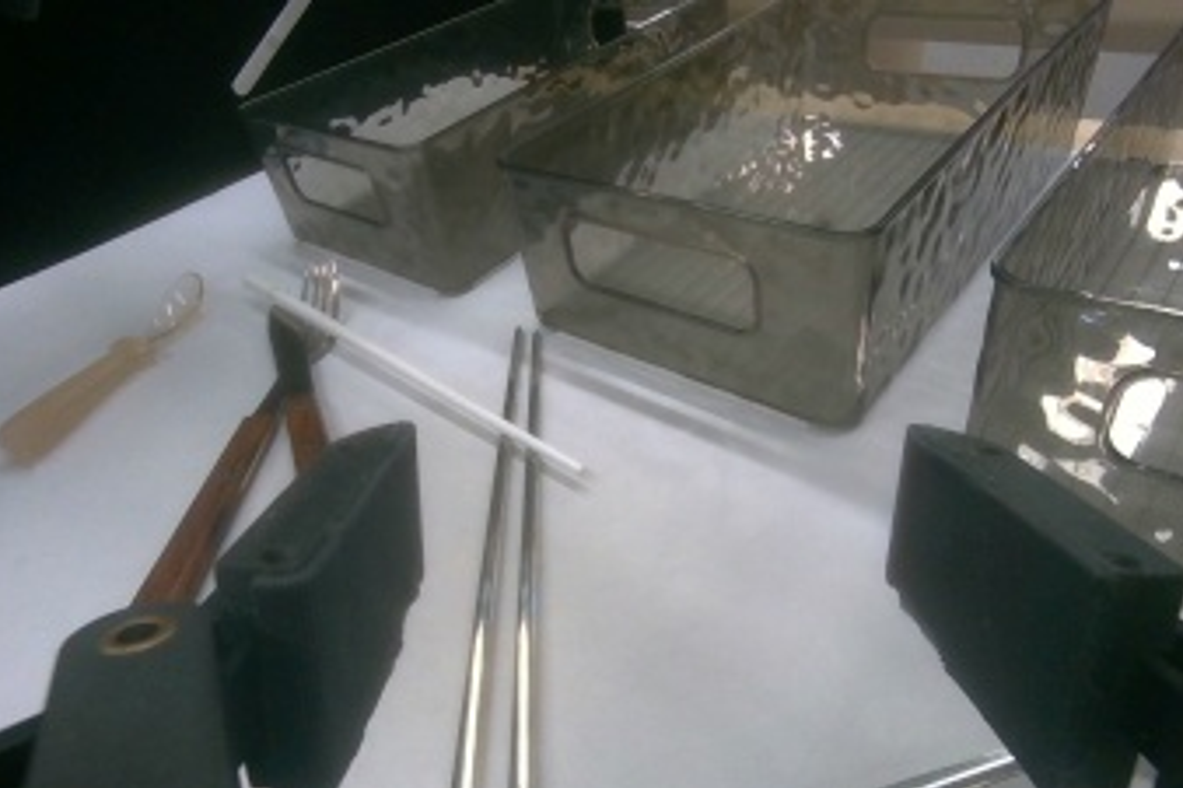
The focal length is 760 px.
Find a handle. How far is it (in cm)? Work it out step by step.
Location: (54, 411)
Endpoints: (9, 450), (146, 341)
Size in pixels = sqrt((146 - 9)^2 + (450 - 341)^2) = 175 px
True size: about 7.7 cm
Distance = focal length * true size / size in pixels = 760 * 7.7 / 175 = 33.4 cm
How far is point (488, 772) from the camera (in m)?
0.19
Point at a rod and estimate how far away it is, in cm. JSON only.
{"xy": [481, 639], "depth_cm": 22.1}
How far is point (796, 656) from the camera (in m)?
0.20
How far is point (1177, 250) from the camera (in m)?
0.31
